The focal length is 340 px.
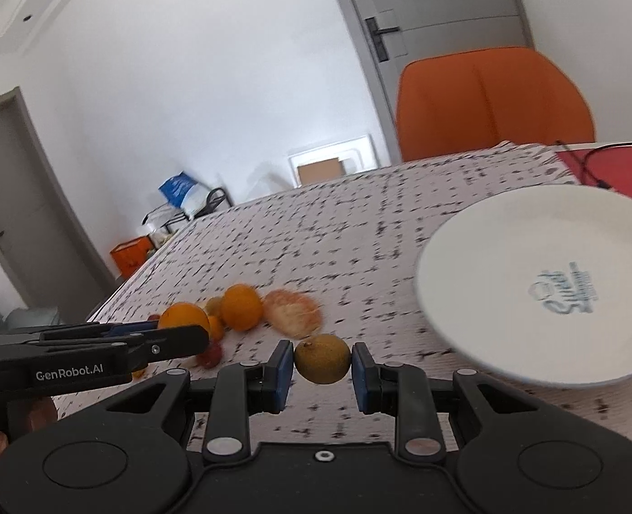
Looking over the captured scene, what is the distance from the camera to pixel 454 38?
126.0 cm

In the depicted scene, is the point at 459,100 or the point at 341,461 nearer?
the point at 341,461

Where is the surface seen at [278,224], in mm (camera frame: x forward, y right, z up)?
(470, -52, 45)

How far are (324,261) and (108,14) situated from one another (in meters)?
2.387

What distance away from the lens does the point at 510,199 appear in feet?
0.836

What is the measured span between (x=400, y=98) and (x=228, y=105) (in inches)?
53.92

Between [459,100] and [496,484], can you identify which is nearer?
[496,484]

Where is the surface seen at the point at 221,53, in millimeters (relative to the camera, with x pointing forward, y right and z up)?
(1560, -521, 1110)

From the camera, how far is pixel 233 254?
17.34 inches

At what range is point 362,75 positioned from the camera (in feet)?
4.885

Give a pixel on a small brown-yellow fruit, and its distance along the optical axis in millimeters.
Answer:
(322,359), 122 millimeters

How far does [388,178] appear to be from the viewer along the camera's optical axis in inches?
18.81

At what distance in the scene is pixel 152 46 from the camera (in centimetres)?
158.0

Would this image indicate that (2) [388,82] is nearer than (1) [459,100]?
No

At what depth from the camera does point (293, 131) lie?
1739 mm

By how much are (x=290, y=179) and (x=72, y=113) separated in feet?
6.036

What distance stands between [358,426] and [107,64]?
8.168 feet

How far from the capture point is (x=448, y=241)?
24.8 cm
